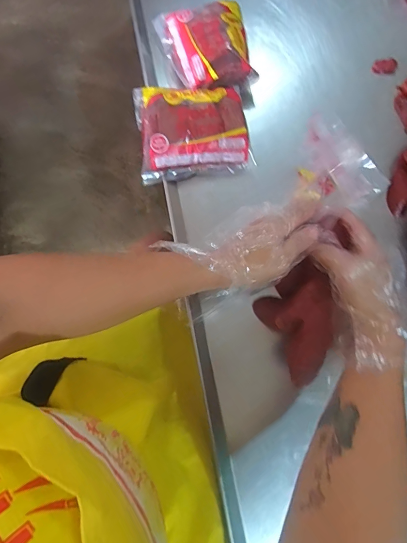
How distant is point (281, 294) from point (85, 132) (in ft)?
4.004

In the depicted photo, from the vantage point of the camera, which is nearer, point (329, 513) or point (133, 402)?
point (329, 513)

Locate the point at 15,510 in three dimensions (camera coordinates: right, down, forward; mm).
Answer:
(-99, 126, 182)

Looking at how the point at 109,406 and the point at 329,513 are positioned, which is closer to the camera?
the point at 329,513

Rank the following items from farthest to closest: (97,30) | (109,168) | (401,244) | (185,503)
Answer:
(97,30) > (109,168) > (401,244) > (185,503)

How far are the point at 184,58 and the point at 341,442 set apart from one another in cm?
48.6

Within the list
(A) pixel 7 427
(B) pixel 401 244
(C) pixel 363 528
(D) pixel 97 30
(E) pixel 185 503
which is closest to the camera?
(A) pixel 7 427

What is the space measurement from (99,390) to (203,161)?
0.300 meters

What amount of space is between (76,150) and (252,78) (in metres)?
1.044

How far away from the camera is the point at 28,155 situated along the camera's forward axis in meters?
1.336

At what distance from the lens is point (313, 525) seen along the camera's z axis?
0.767 ft

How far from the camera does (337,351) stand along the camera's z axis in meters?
0.347

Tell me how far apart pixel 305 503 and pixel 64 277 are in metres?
0.249

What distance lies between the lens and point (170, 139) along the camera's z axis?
0.421 m

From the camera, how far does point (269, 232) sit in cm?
36.2

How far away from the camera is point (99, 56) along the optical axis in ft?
4.524

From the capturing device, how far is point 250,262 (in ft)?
1.165

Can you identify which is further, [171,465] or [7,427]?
[171,465]

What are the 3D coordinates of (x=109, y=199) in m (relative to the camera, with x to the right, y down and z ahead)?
(-0.361, -0.275, 1.327)

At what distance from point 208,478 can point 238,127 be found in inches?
17.00

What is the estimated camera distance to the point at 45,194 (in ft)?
4.407

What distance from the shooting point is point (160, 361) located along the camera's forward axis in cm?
50.5

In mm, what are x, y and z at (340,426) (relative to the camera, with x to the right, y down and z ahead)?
(109, 123, 275)
